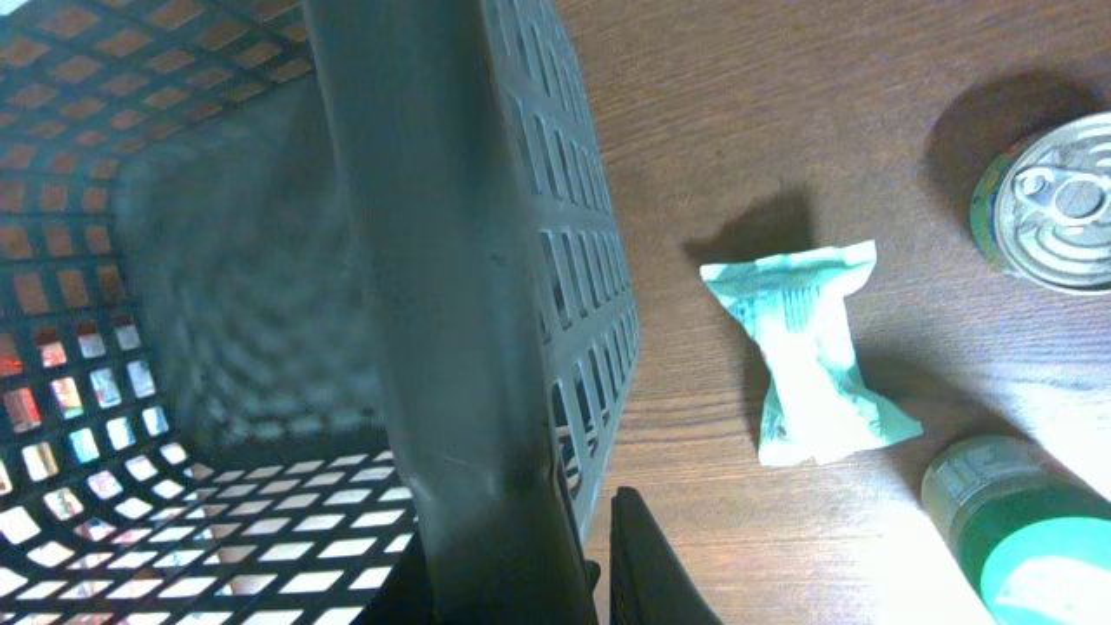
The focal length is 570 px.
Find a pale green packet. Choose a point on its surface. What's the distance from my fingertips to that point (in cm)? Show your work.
Where the fingertips would meet: pixel (549, 517), depth: about 9.5 cm
Pale green packet: pixel (785, 292), depth: about 27.6 cm
Forward = object depth - fingertip depth = 27.6 - 9.5 = 18.1 cm
Right of the fingertips: about 11.5 cm
Down from the fingertips: about -4.4 cm
Straight-line distance = sqrt(forward^2 + right^2 + down^2) = sqrt(18.1^2 + 11.5^2 + (-4.4)^2) = 21.9 cm
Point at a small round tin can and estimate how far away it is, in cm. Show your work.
Position in the image: (1038, 216)
Edges: (1040, 134), (1040, 283)
Apparent size = 283 - 134 = 149 px
Real size: about 6.6 cm
Distance from the camera = focal length * real size / apparent size = 570 * 6.6 / 149 = 25.2 cm
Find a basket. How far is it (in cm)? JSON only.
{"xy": [176, 243], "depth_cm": 37.8}
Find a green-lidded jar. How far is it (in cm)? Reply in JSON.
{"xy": [1019, 518], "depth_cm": 22.8}
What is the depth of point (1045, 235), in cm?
24.7
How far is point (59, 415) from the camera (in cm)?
33.0
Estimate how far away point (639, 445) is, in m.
0.358
